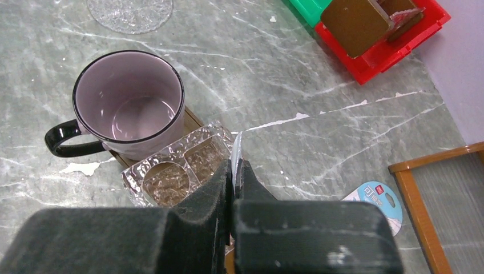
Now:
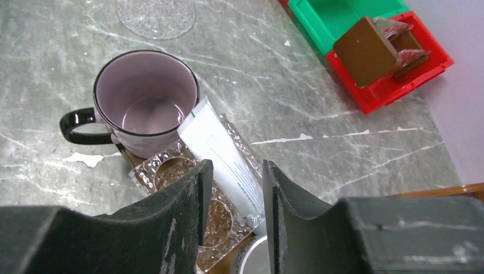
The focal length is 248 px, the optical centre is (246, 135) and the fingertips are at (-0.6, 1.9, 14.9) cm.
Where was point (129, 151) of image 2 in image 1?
[123, 156]
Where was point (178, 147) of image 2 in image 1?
[170, 152]
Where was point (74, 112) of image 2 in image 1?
[59, 125]
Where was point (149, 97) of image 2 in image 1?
[135, 97]
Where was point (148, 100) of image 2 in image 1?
[135, 100]
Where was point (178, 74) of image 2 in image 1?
[158, 71]
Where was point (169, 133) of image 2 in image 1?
[160, 135]
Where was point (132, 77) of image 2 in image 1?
[112, 80]
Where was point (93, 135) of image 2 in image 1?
[84, 144]
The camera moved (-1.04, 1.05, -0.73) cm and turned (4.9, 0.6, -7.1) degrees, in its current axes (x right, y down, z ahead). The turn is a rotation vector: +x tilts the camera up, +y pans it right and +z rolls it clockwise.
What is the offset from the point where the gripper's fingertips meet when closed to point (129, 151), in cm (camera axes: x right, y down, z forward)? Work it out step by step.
Same point in image 1: (123, 156)
Lens distortion: small
With the camera's turn undone = (123, 156) rotated by (-4.9, -0.6, 7.1) degrees = (116, 162)
Parallax in x = 116 - 129 = -13 px
Pixels from centre = 116 - 246 = -130 px
Depth = (focal length × move right - pixels from centre × move ahead) / parallax = (248 × (-1.04) - (-130) × (-0.73)) / (-13) = (-257.92 - 94.9) / (-13) = -352.82 / (-13) = 27.1 cm
Right of the camera = (x - centre x) × depth / focal length = (129 - 246) × 27.1 / 248 = -12.8 cm
Down from the camera = (y - centre y) × depth / focal length = (151 - 135) × 27.1 / 248 = 1.7 cm
Offset = (right, down, depth) - fingertips = (-12.8, 1.7, 27.1) - (-0.6, 1.9, 14.9) = (-12.2, -0.2, 12.2) cm
Is that point where the fingertips would close? no
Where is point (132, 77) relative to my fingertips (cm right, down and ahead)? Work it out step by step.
Same point in image 1: (112, 80)
Lens distortion: small
With the camera's turn undone = (112, 80) rotated by (-4.9, -0.6, 7.1) degrees = (118, 86)
Parallax in x = 118 - 132 = -14 px
Pixels from centre = 118 - 246 = -128 px
Depth = (focal length × move right - pixels from centre × move ahead) / parallax = (248 × (-1.04) - (-128) × (-0.73)) / (-14) = (-257.92 - 93.44) / (-14) = -351.36 / (-14) = 25.1 cm
Right of the camera = (x - centre x) × depth / focal length = (132 - 246) × 25.1 / 248 = -11.5 cm
Down from the camera = (y - centre y) × depth / focal length = (77 - 135) × 25.1 / 248 = -5.9 cm
Offset = (right, down, depth) - fingertips = (-11.5, -5.9, 25.1) - (-0.6, 1.9, 14.9) = (-10.9, -7.8, 10.2) cm
Is that point where the fingertips would close? no
